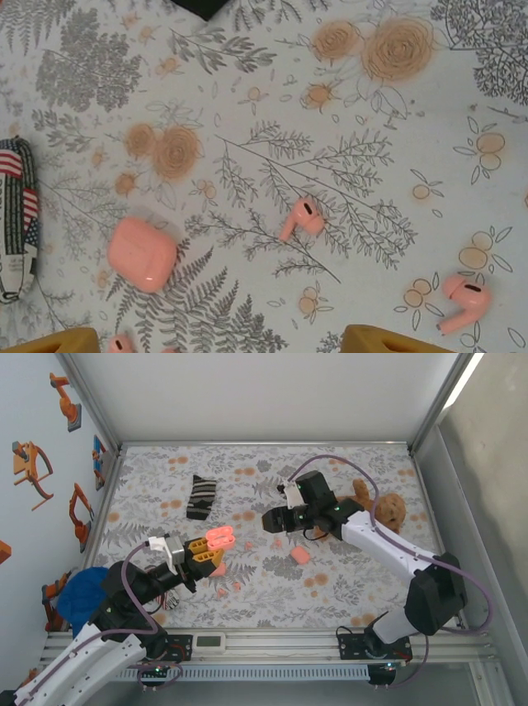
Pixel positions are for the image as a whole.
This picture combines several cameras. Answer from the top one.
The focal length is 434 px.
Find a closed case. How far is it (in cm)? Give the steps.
Location: (142, 253)
Opposite edges: (127, 280), (156, 227)
Span in pixels = √((156 - 127)² + (280 - 227)²) = 60 px
True span ≈ 4.4 cm
Depth = focal length · true span / span in pixels = 434 · 4.4 / 60 = 31.8 cm
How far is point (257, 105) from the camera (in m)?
0.309
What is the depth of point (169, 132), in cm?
34.9
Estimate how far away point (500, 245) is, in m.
0.217
